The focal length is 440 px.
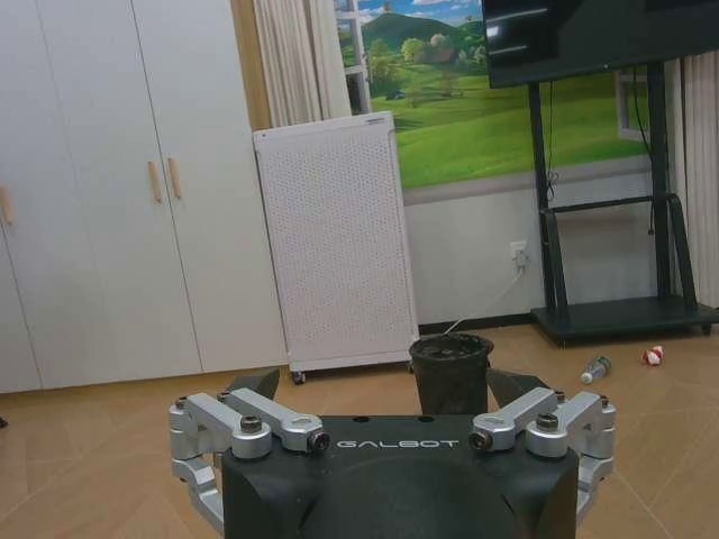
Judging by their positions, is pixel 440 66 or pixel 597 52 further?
pixel 440 66

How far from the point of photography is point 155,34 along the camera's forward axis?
1.71 m

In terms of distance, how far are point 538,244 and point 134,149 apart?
1892mm

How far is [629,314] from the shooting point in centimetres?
190.9

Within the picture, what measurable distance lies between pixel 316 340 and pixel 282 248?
0.40m

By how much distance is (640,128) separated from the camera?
6.751 ft

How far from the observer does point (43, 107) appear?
5.864 feet

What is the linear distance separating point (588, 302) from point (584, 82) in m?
1.05

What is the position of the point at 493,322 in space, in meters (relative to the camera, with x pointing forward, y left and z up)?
(2.276, -0.675, -0.246)

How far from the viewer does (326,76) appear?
6.584ft

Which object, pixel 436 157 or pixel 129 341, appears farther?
pixel 436 157

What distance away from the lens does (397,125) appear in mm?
2154

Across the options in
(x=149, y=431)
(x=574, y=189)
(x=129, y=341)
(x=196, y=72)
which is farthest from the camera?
(x=574, y=189)

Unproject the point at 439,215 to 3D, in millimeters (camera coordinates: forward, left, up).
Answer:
(2217, -387, 302)

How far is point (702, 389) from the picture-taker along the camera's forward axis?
1358 millimetres

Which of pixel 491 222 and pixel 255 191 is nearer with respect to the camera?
pixel 255 191

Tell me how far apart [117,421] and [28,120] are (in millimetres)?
1288

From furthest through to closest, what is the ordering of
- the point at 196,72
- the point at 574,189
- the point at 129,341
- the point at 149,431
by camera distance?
the point at 574,189, the point at 129,341, the point at 196,72, the point at 149,431

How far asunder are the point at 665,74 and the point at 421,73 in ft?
3.58

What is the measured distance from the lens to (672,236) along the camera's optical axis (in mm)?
2039

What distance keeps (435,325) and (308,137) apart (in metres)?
1.16

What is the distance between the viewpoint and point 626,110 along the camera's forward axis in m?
2.06

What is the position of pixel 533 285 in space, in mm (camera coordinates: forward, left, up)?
(2233, -863, -54)
